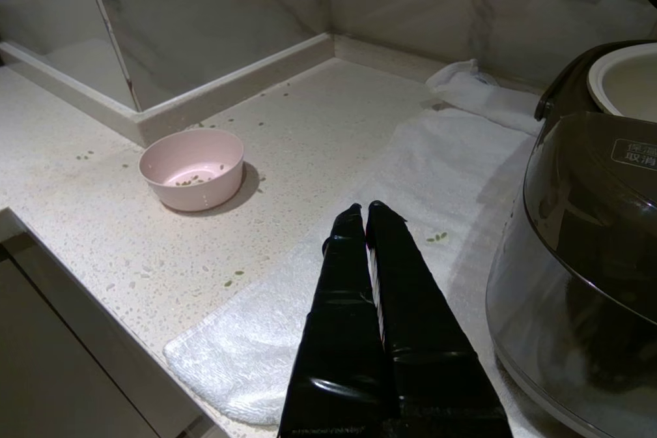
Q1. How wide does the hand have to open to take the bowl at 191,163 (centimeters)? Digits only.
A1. 11.9

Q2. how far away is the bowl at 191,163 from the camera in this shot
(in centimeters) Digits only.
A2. 53.3

